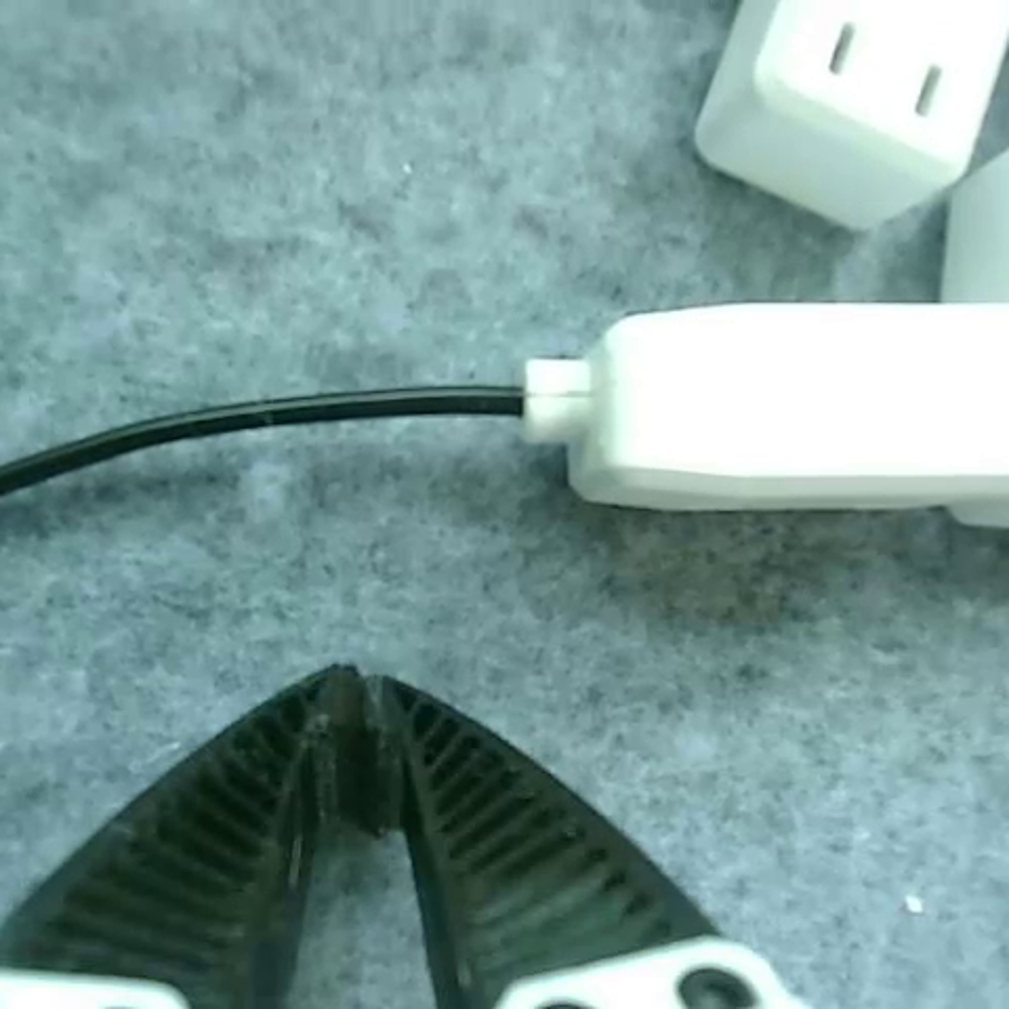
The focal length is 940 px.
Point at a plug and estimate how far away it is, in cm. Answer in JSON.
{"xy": [843, 106], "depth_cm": 11.3}
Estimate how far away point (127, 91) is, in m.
0.122
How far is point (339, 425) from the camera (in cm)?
12.3
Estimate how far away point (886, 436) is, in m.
0.103
